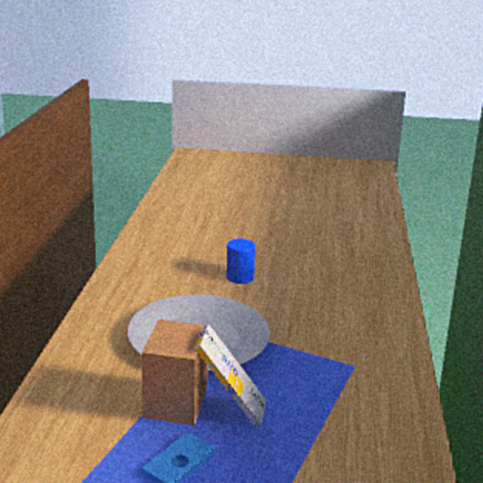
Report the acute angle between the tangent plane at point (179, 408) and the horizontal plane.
about 90°
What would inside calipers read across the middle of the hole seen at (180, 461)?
about 2 cm
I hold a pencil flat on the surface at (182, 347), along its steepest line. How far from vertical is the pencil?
about 90°
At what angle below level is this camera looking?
about 25°
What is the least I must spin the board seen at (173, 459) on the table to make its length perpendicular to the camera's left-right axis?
about 35°
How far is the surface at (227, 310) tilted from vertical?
about 73°
